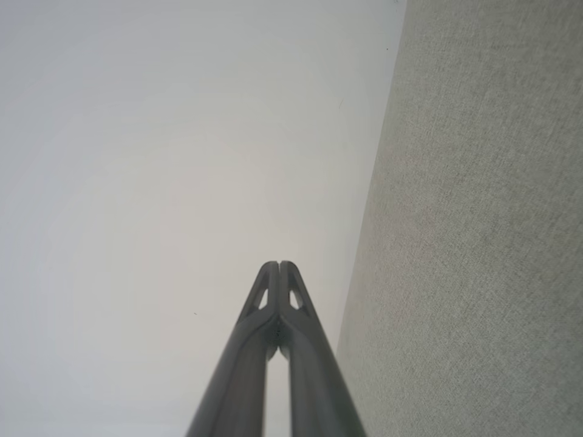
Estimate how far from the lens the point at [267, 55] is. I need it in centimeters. 46.7 centimeters
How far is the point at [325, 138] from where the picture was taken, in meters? 0.536 meters
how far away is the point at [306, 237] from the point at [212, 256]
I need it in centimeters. 19.7 centimeters
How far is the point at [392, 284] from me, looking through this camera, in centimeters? 30.3 centimeters
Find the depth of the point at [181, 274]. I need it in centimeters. 61.4 centimeters
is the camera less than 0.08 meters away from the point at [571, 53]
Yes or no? No
